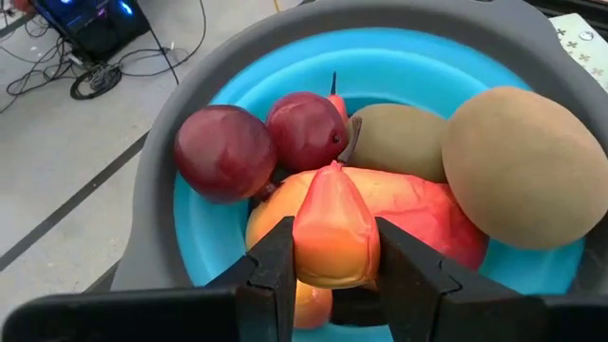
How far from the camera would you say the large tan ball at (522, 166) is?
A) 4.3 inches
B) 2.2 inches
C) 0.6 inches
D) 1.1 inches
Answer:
A
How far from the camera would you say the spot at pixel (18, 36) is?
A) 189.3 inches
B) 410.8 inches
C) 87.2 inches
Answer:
C
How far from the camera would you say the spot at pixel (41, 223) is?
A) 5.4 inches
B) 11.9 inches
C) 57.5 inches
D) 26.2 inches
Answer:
C
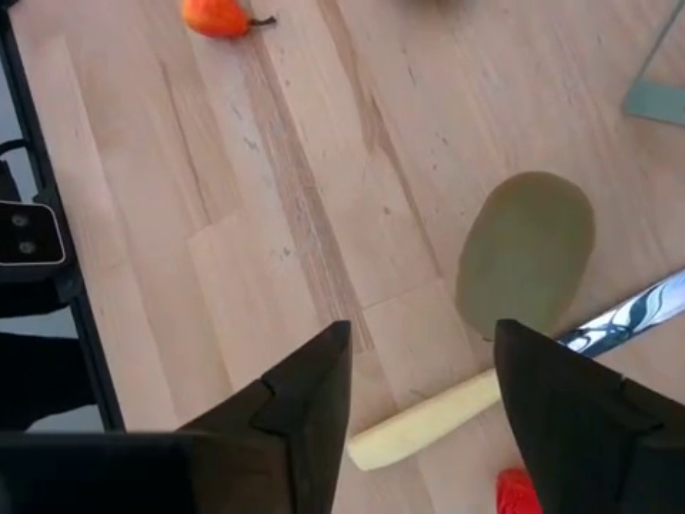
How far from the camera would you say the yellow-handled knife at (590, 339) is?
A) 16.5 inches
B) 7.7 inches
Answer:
B
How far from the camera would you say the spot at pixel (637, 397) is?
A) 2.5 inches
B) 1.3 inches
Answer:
A
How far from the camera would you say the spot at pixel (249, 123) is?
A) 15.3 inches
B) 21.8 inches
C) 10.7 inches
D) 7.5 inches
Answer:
C
